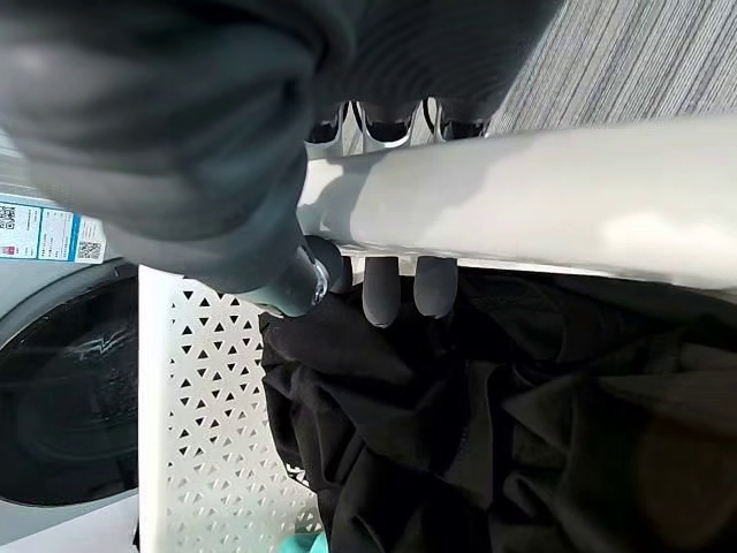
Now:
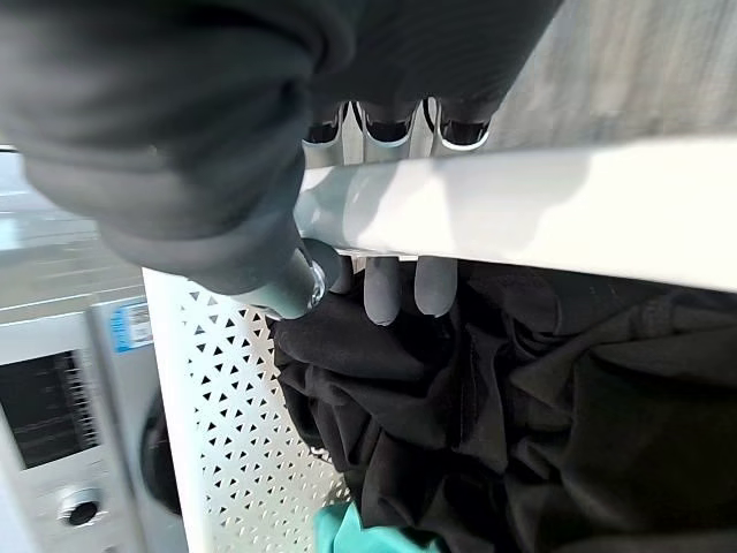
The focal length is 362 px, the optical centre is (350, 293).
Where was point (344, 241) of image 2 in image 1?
moved
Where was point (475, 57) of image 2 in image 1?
on the gripper
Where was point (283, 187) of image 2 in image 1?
on the gripper
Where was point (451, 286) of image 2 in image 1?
moved
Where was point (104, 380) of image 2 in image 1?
out of view
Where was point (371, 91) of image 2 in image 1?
on the gripper
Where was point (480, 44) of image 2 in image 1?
on the gripper
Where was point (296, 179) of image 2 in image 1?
on the gripper
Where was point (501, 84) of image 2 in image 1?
on the gripper
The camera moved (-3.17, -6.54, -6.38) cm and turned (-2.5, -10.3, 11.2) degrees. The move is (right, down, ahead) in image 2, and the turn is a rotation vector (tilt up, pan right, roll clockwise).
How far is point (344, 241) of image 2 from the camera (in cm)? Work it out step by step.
In image 1: it moved, so can't triangulate
Estimated depth: about 11.5 cm
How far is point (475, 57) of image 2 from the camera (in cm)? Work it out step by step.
In image 1: it moves with the camera, so can't triangulate
Estimated depth: about 6.5 cm
